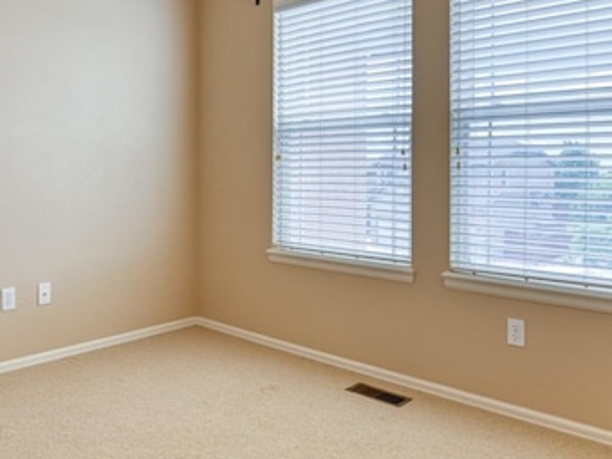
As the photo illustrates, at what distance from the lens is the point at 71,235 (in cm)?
335

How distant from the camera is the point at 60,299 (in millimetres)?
3328

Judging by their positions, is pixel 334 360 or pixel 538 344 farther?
pixel 334 360

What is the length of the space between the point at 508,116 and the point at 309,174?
1188 millimetres

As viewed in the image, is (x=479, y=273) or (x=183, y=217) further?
(x=183, y=217)

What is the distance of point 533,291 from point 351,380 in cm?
103

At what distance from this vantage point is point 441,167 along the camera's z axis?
293 cm

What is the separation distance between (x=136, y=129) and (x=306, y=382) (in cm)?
187

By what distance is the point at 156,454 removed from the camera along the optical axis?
2.27 m

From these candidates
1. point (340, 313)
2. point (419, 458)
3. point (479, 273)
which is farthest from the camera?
point (340, 313)

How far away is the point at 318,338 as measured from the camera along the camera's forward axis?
3503mm

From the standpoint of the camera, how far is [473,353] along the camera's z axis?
2.92 meters

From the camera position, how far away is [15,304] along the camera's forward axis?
3116mm

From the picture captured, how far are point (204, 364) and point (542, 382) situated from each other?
66.7 inches

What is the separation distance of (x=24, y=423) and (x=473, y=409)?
2011 millimetres

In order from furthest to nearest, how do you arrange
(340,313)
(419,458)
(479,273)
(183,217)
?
(183,217) > (340,313) > (479,273) > (419,458)

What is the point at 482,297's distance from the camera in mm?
2869

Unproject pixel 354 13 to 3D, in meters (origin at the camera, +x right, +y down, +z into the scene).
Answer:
(0.26, -1.19, 3.18)

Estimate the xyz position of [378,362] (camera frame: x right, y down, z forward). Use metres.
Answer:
(0.36, 0.69, 3.25)

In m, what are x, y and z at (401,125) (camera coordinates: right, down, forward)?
(0.48, -0.54, 3.06)

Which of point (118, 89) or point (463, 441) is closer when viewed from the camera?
point (463, 441)

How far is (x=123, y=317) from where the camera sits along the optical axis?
12.1ft

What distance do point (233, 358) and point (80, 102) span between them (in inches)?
69.9
